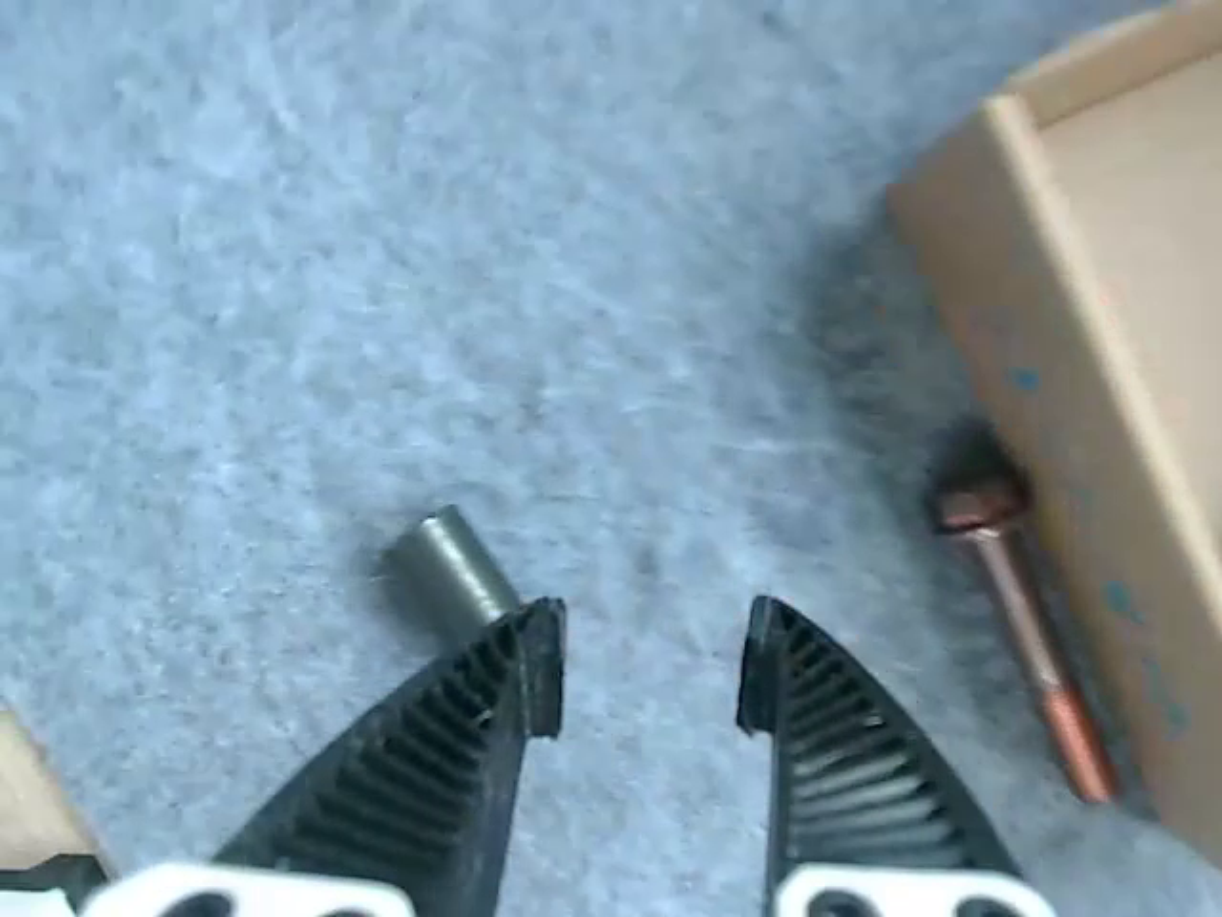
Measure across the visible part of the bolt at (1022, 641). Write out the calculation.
Real size ≈ 6.6 cm
Opposite edges: (972, 483), (1063, 769)
Size in pixels = sqrt((1063 - 972)^2 + (769 - 483)^2) = 300 px
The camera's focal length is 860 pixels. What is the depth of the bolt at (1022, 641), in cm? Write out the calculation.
Depth = focal length * real size / size in pixels = 860 * 6.6 / 300 = 18.9 cm
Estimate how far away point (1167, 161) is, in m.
0.184
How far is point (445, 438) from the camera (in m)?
0.179
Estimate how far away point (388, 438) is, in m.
0.179
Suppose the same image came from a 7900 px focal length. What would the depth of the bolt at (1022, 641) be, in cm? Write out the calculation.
Depth = focal length * real size / size in pixels = 7900 * 6.6 / 300 = 173.8 cm
